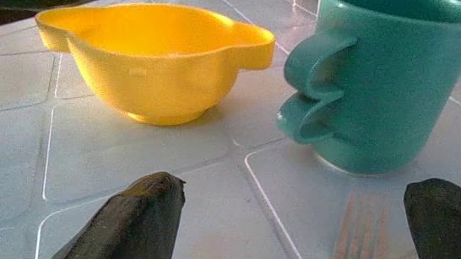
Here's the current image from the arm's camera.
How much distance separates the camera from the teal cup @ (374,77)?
It's about 15.9cm away.

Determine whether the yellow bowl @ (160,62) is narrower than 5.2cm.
no

